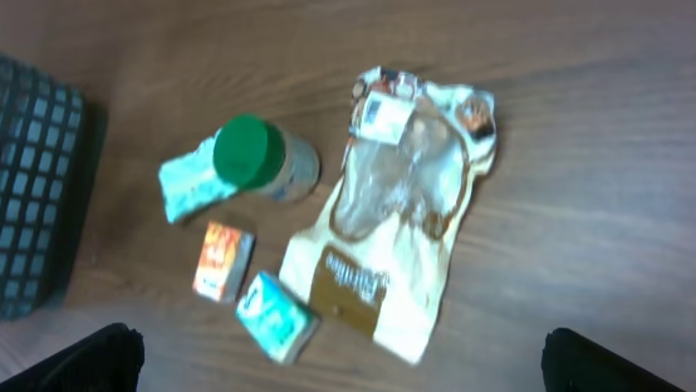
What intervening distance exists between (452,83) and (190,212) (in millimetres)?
326

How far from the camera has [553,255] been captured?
11.65 inches

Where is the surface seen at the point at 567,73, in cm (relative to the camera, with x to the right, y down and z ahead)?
(17.0, -9.5, 31.3)

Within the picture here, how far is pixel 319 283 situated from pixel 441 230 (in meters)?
0.116

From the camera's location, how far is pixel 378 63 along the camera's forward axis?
15.88 inches

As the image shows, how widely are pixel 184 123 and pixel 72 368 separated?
518mm

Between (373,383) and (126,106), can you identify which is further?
(126,106)

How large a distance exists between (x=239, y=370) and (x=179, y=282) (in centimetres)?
13.9

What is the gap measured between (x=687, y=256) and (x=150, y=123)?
616 millimetres

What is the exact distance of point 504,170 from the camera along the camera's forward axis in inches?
12.77

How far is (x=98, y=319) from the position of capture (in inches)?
22.21

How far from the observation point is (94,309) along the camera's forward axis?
0.574 m

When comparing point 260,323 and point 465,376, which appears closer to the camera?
point 465,376

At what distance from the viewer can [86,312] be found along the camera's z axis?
58.3 cm

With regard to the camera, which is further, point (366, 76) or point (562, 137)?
point (366, 76)

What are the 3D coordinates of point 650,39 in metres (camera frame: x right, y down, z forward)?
(0.217, -0.112, 0.289)

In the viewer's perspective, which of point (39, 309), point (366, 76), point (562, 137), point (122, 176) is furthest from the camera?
point (39, 309)

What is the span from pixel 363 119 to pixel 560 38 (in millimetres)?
171

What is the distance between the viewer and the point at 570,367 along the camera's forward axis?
84 mm

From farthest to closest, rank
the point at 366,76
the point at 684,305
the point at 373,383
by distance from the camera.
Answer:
the point at 366,76
the point at 373,383
the point at 684,305

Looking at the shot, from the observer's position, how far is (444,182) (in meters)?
0.332

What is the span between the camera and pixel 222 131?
1.225ft

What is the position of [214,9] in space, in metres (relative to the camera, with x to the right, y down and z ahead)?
(-0.183, -0.256, 0.558)
